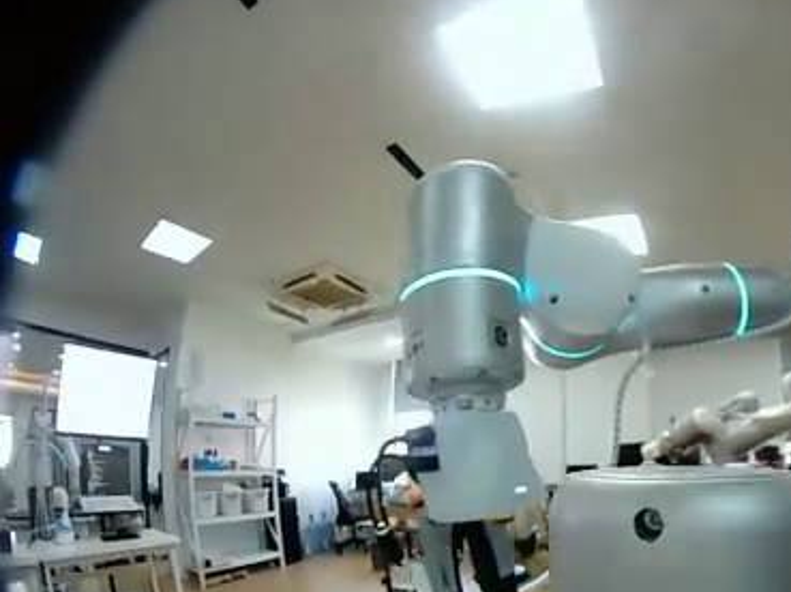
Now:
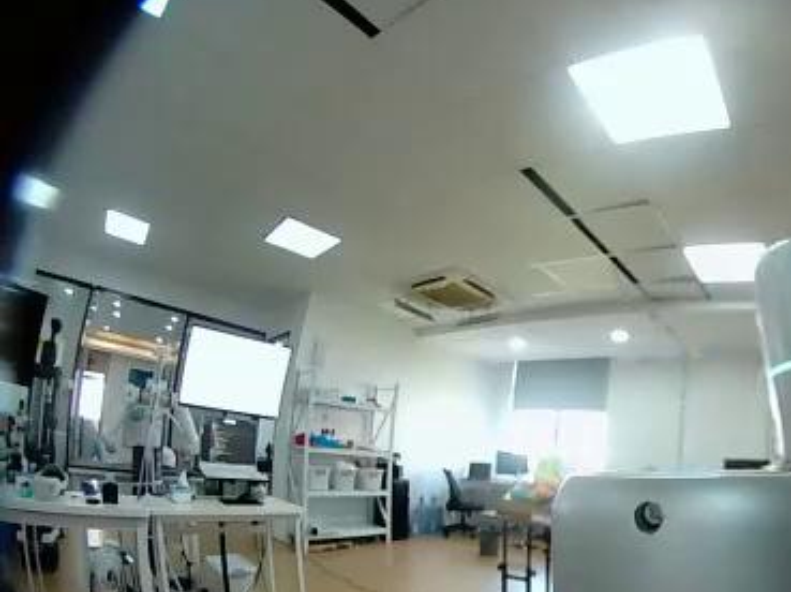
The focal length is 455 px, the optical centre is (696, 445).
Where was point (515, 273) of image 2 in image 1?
[384, 263]
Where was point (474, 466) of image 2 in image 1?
[360, 476]
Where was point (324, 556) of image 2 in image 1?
[221, 589]
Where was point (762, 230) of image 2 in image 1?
[634, 199]
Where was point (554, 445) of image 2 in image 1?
hidden
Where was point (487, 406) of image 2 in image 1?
[367, 411]
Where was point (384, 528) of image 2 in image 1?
[277, 552]
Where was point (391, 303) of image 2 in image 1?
[265, 307]
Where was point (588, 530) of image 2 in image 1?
moved
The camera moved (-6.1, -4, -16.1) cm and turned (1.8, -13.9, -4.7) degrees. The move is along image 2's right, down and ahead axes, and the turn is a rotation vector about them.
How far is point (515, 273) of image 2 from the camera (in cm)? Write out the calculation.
Match in image 1: (384, 263)
Lens distortion: too large to triangulate
Depth ≈ 349.4 cm
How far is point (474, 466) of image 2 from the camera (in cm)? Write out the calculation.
Match in image 1: (360, 476)
Lens distortion: too large to triangulate
Depth ≈ 555.0 cm
